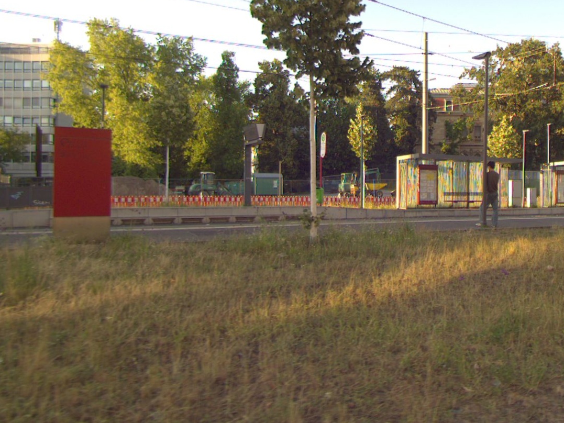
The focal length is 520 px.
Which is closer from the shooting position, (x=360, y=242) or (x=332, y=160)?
(x=360, y=242)

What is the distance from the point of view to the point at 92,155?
32.1ft

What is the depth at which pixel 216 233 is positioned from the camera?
1033 cm

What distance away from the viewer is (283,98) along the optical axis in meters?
67.1

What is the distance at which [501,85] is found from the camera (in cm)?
6793

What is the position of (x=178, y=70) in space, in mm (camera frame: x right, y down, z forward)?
(-12154, -16239, 63282)

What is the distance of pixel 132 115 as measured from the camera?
55980 mm

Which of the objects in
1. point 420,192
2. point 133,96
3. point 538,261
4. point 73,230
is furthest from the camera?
point 133,96

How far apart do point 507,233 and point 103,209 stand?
349 inches

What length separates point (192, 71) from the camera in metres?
71.1

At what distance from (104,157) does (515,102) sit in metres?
70.1

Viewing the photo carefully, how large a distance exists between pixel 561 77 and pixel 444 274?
72.9 metres

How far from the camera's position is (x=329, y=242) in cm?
931

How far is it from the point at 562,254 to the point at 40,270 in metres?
8.48

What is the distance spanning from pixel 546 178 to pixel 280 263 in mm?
27611

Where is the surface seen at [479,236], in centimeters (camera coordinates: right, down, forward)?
(435, 54, 1091)

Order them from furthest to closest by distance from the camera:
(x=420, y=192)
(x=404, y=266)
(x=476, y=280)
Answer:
(x=420, y=192) → (x=404, y=266) → (x=476, y=280)

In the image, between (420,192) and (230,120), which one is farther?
(230,120)

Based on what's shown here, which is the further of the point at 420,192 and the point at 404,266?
the point at 420,192

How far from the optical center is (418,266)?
7825 mm

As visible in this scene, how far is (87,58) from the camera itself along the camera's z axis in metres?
67.6

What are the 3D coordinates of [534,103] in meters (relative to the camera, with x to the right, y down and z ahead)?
(34.81, -14.20, 66.39)

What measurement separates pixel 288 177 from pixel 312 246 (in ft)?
198
